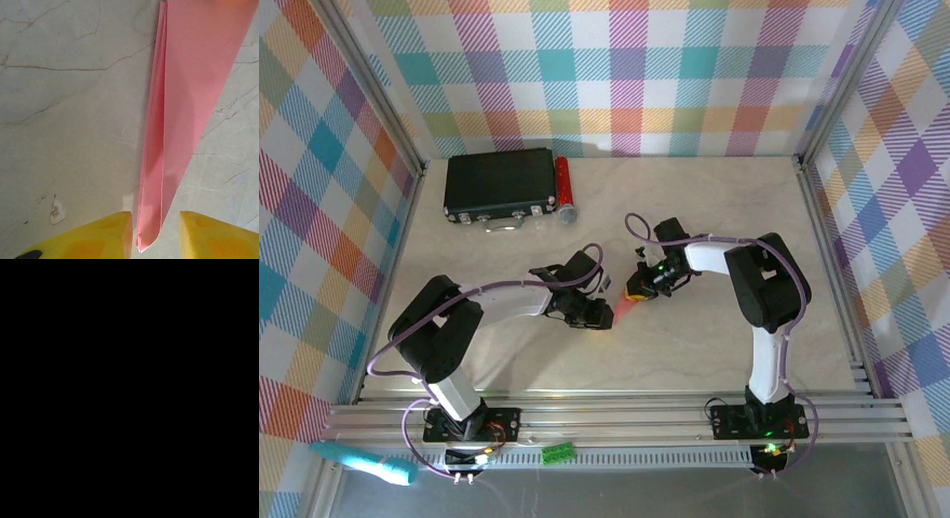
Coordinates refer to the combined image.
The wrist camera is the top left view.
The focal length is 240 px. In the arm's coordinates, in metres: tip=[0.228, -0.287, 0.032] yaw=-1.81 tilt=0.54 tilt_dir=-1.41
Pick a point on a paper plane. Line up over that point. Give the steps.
Paper plane: at (189, 95)
Going straight down, the gripper lands at: (139, 206)
Error right in the image: about 0.023 m
Error up in the image: about 0.047 m
Image right, in the arm's axes = (cos(yaw), sin(yaw)) = (cos(-1.81), sin(-1.81)) = (-0.237, -0.972)
Image up, in the arm's axes = (-sin(yaw), cos(yaw)) = (0.972, -0.237)
Move = error right * image right + error up * image up = 0.023 * (-0.237, -0.972) + 0.047 * (0.972, -0.237) = (0.040, -0.033) m
Target = tip + move = (0.228, -0.287) + (0.040, -0.033) = (0.268, -0.320) m
Length of the move = sqrt(0.040^2 + (-0.033)^2) = 0.052 m
Lined up before the move (within 0.02 m)? 0.052 >= 0.02, so no
